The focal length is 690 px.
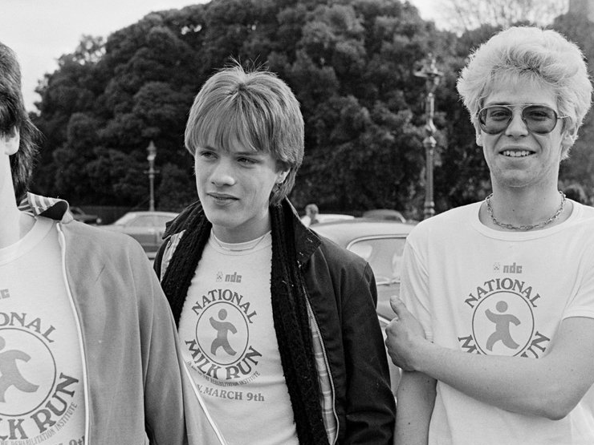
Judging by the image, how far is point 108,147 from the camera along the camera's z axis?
33380 mm

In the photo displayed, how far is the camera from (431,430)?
6.22 feet

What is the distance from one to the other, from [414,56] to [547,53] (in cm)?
2557

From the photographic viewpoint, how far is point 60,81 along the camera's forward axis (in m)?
36.9

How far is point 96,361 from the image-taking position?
1402mm

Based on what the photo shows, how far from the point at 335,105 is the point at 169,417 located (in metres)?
24.9

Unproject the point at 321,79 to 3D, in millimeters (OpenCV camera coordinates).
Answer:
(889, -5254, 25695)

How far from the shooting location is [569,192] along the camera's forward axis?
8388 millimetres

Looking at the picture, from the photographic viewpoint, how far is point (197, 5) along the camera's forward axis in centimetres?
3105

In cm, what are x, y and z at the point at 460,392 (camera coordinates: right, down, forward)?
(43, 44, 182)

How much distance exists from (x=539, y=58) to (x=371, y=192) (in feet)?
84.9

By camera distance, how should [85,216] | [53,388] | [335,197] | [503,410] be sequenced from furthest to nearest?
[85,216]
[335,197]
[503,410]
[53,388]

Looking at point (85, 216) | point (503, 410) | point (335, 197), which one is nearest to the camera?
point (503, 410)

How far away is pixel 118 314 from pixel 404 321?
2.77ft

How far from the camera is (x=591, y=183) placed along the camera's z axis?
26923mm

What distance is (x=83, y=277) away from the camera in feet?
4.76

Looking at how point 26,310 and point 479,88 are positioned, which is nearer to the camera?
point 26,310

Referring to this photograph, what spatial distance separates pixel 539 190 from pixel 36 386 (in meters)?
1.36

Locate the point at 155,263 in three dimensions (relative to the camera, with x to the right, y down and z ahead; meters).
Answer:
(-0.47, 0.14, 2.27)

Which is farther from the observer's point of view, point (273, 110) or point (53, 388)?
point (273, 110)

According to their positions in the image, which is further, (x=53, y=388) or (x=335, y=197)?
(x=335, y=197)

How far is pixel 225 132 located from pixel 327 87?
24581mm

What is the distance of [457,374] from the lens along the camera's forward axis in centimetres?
175
